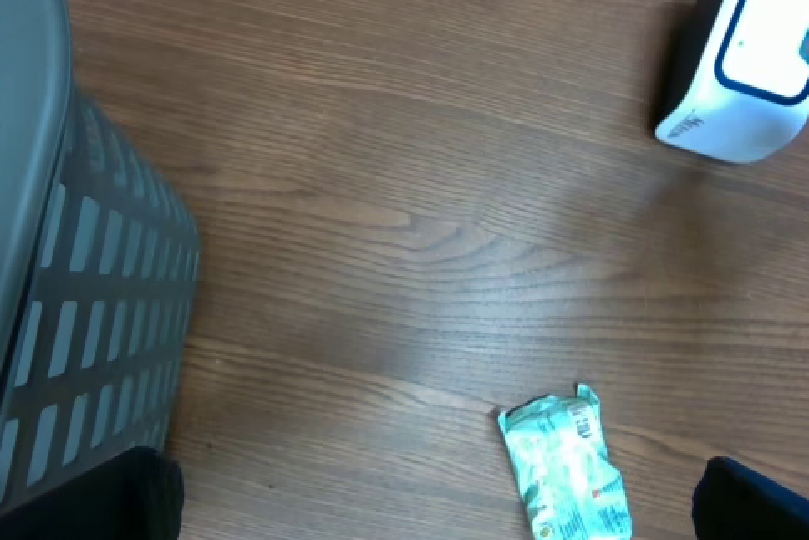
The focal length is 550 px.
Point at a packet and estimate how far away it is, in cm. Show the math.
Position in the image: (569, 480)
Edges: (520, 492), (610, 466)
Apparent size = sqrt((610 - 520)^2 + (492 - 466)^2) = 94 px
Physical size: about 6.7 cm
Depth = focal length * physical size / apparent size = 550 * 6.7 / 94 = 39.2 cm
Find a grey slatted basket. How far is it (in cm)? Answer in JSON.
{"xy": [89, 336], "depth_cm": 20.5}
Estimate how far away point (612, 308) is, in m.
0.422
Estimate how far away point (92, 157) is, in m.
0.188
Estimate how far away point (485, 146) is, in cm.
41.7
